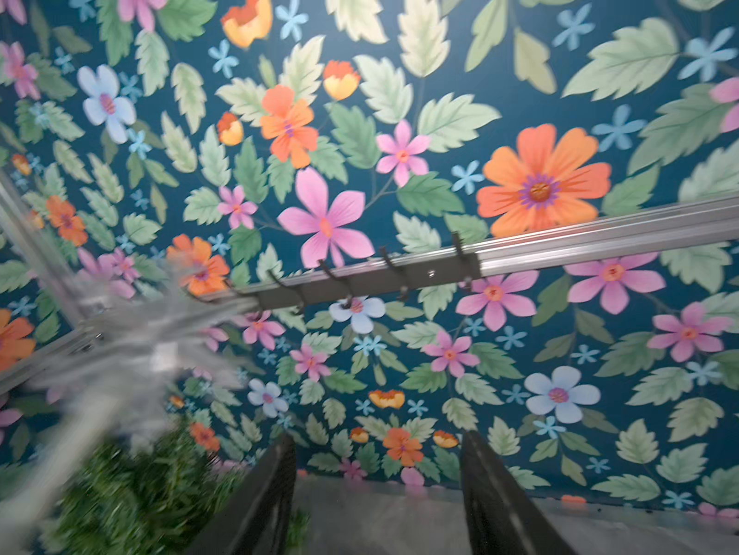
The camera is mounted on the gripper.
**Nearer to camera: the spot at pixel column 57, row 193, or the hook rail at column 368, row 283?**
hook rail at column 368, row 283

